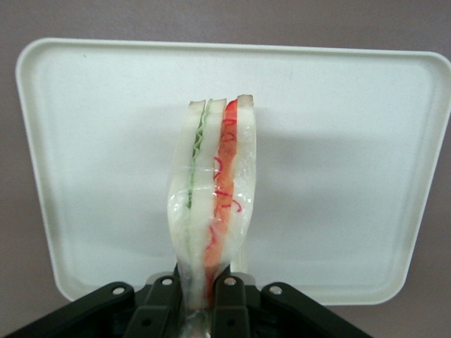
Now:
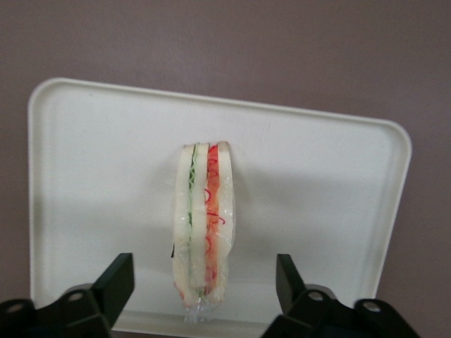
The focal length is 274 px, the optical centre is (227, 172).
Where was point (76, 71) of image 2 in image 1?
[63, 28]
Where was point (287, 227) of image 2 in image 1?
[317, 185]
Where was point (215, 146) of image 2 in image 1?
[234, 102]
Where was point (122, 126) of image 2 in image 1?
[126, 89]
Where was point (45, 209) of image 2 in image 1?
[54, 190]
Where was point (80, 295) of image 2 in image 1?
on the gripper
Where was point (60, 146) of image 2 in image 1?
[59, 119]
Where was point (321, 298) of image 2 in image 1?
on the gripper
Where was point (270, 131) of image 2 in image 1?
[293, 78]
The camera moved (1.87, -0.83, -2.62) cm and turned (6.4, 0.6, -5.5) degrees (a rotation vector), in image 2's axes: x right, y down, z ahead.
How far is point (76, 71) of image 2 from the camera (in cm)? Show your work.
Match in image 1: (63, 28)
Lens distortion: small
With the camera's turn undone = (63, 28) rotated by (-6.4, -0.6, 5.5) degrees = (80, 50)
Shift in y = 50 − 71 = -21 px
Pixels from centre = 50 − 172 = -122 px
Depth = (focal length × move down − pixels from centre × move ahead) / shift = (274 × (-0.83) − (-122) × (-2.62)) / (-21) = (-227.42 − 319.64) / (-21) = -547.06 / (-21) = 26.1 cm
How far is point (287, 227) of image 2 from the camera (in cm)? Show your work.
Match in image 1: (317, 185)
Lens distortion: small
With the camera's turn undone = (317, 185) rotated by (-6.4, -0.6, 5.5) degrees = (312, 224)
Shift in x = 312 − 287 = 25 px
Pixels from centre = 312 − 227 = 85 px
Depth = (focal length × move right − pixels from centre × move ahead) / shift = (274 × 1.87 − 85 × (-2.62)) / 25 = (512.38 − (-222.7)) / 25 = 735.08 / 25 = 29.4 cm
